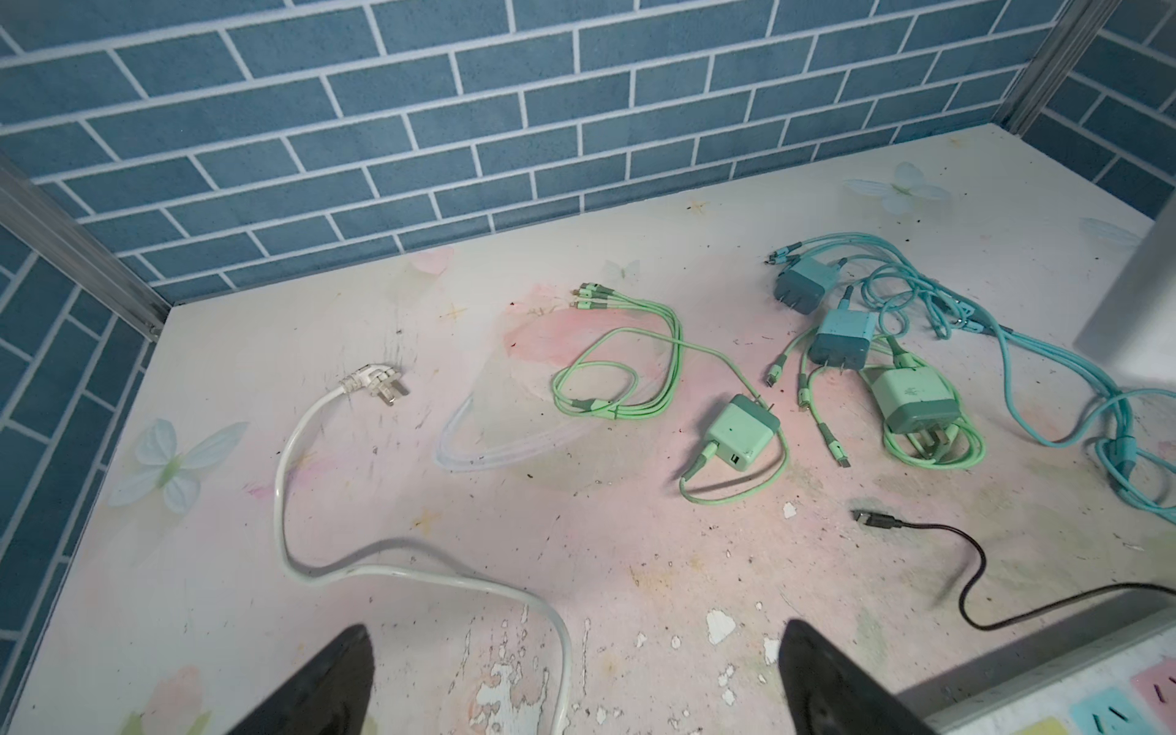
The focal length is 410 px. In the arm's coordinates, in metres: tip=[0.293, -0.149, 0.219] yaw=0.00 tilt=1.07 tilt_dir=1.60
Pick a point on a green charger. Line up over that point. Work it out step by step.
Green charger: at (742, 435)
Spot straight below the gripper: (581, 684)
Offset right in the image: about 0.130 m
Offset up in the image: about 0.151 m
Image right, in the arm's axes = (cos(yaw), sin(yaw)) = (cos(0.00), sin(0.00)) = (1.000, 0.000)
Image up, in the arm's axes = (-sin(yaw), cos(yaw)) = (0.000, 1.000)
Move = offset right * image right + offset up * image up = 0.130 * (1.000, 0.000) + 0.151 * (0.000, 1.000) = (0.130, 0.151) m
Target = tip + move = (0.293, -0.149) + (0.130, 0.151) = (0.423, 0.002) m
Length of the move = sqrt(0.130^2 + 0.151^2) = 0.199 m
Lined up before the move (within 0.02 m)? 0.199 >= 0.02, so no
